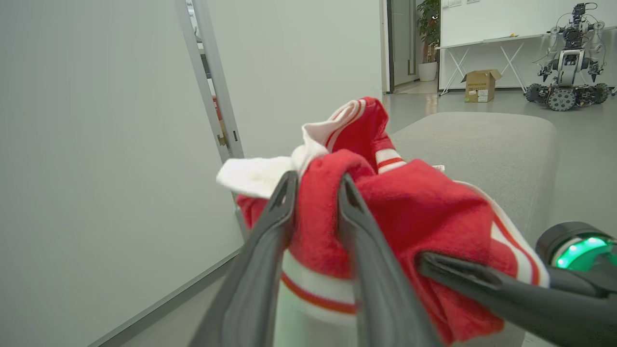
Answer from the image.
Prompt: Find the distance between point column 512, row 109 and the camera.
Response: About 241.9 centimeters.

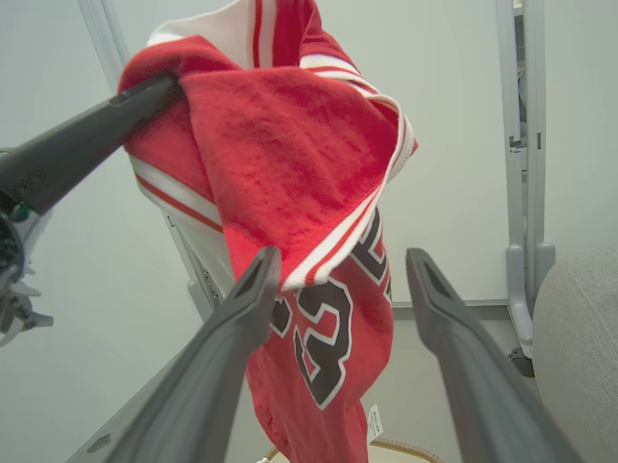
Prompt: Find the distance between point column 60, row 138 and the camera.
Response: About 12.0 centimeters.

